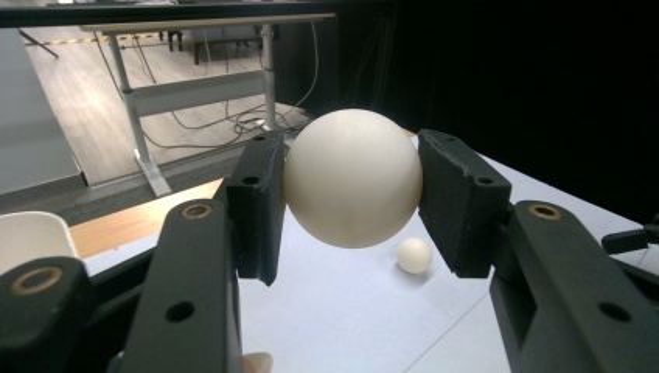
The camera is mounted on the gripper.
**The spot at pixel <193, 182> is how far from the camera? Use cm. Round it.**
173 cm

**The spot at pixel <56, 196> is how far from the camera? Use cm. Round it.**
156 cm

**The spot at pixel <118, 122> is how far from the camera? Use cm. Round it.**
230 cm

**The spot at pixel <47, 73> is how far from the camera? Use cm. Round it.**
304 cm

